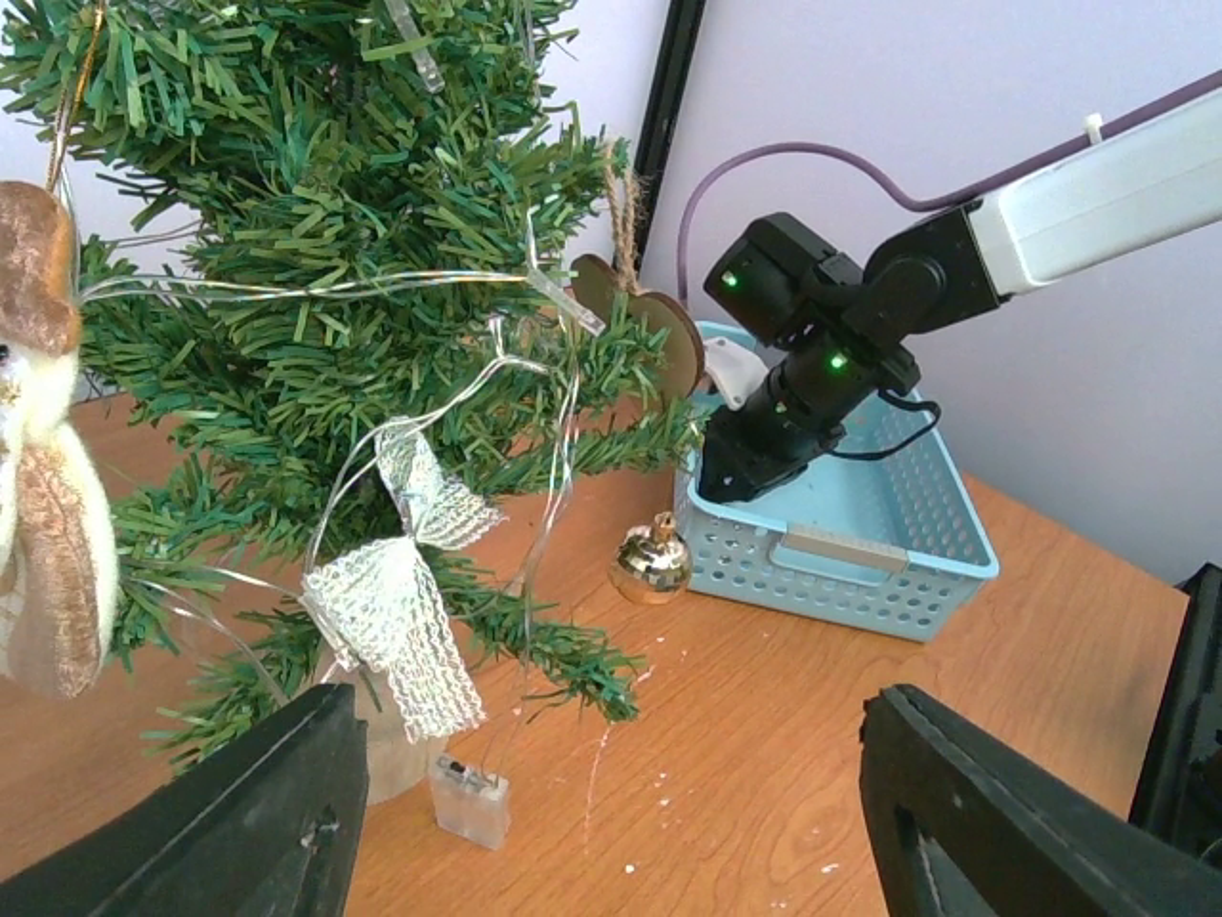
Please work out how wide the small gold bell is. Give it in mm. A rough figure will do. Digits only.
37
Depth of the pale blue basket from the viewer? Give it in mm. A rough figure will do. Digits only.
474
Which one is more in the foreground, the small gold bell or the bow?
bow
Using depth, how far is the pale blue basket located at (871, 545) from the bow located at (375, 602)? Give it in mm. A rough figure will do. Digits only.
348
